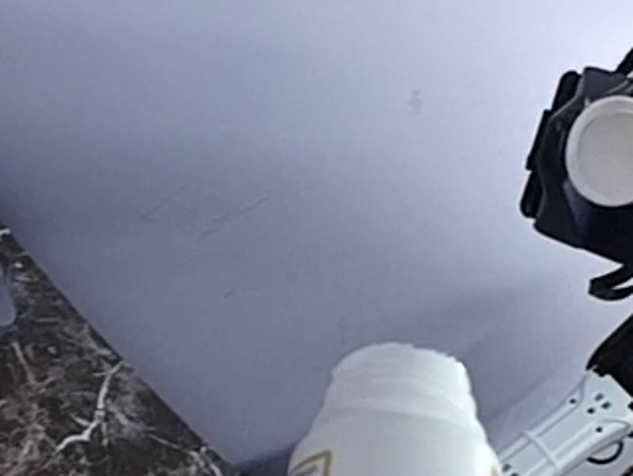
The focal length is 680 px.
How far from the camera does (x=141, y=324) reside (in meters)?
0.724

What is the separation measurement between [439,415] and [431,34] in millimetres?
645

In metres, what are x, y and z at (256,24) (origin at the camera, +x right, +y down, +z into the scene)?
(-0.064, -0.222, 0.687)

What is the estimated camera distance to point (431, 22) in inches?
26.98

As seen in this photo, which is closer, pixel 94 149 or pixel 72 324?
pixel 72 324

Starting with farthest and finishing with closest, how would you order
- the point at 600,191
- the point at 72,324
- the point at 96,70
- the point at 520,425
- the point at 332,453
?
the point at 520,425 → the point at 96,70 → the point at 72,324 → the point at 600,191 → the point at 332,453

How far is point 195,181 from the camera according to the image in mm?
705

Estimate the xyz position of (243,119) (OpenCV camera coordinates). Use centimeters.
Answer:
(-7.7, -12.2, 69.8)

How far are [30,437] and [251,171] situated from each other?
0.365m

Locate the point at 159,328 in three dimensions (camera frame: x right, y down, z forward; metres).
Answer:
(-0.171, 0.097, 0.724)

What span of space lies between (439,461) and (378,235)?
62.6 cm

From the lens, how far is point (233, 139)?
700 millimetres

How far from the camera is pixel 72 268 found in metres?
0.716

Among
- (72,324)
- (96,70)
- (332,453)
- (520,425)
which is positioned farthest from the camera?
(520,425)

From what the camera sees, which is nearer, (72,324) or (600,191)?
(600,191)

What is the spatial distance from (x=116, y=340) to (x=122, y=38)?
0.325m

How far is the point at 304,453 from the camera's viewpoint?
0.098 meters

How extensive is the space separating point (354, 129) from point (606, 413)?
1.227 ft

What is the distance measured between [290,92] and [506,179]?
0.246 metres

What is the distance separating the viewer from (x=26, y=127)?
27.43 inches

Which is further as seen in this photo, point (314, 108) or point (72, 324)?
point (314, 108)

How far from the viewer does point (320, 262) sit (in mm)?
716

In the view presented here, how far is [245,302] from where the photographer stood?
2.366 feet
